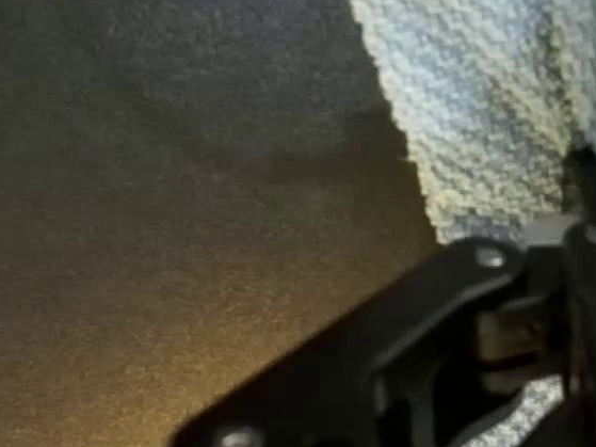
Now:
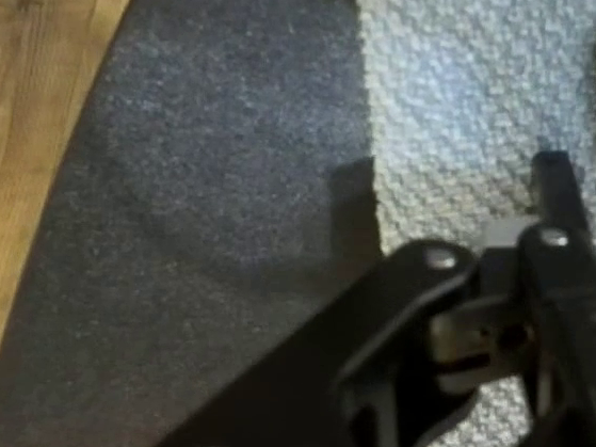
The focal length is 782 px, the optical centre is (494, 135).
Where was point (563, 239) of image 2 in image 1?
on the gripper
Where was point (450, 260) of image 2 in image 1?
on the gripper
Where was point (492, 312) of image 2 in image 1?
on the gripper
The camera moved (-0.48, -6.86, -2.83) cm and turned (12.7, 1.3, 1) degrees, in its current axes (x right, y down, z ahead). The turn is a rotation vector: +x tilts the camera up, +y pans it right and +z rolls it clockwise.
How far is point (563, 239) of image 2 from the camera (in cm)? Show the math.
Match in image 1: it moves with the camera, so can't triangulate
Estimated depth ≈ 12.7 cm
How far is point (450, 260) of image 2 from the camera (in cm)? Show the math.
Match in image 1: it moves with the camera, so can't triangulate
Estimated depth ≈ 11.9 cm
